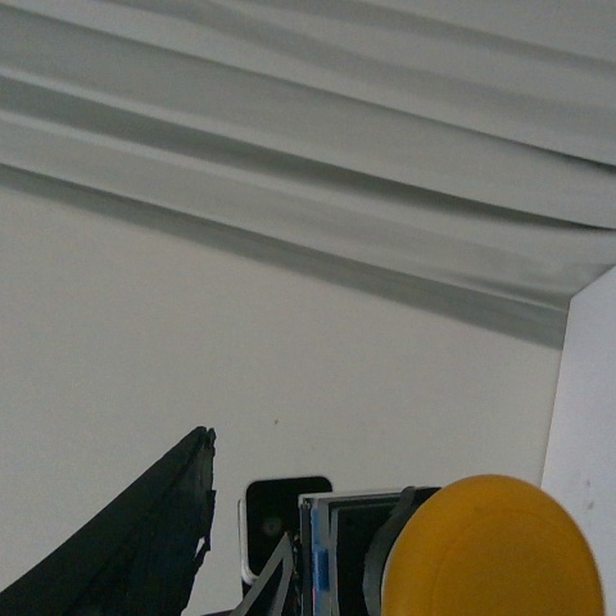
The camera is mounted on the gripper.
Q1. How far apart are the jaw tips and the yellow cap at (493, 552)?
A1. Approximately 3.1 cm.

